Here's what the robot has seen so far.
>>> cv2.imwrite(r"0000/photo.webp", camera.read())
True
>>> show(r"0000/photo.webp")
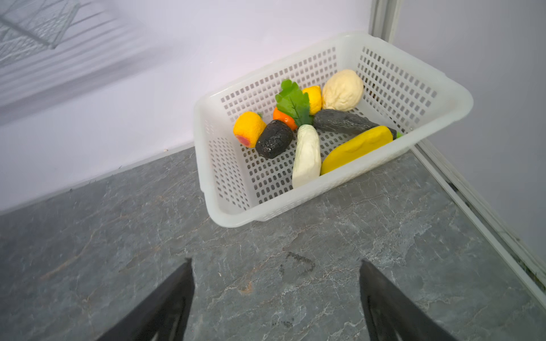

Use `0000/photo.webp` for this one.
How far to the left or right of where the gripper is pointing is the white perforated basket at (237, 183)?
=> 6.1 centimetres to the left
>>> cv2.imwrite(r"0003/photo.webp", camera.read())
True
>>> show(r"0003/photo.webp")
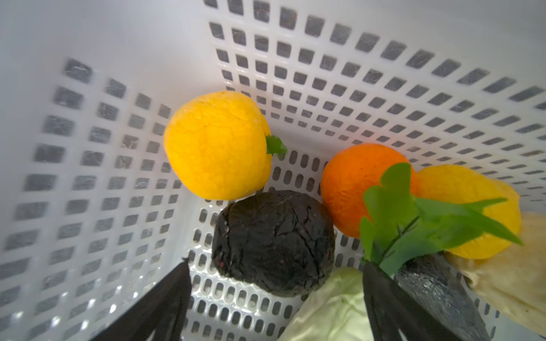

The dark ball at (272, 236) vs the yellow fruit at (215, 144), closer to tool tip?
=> The dark ball
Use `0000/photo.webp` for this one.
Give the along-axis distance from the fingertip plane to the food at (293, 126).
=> 29.5 centimetres
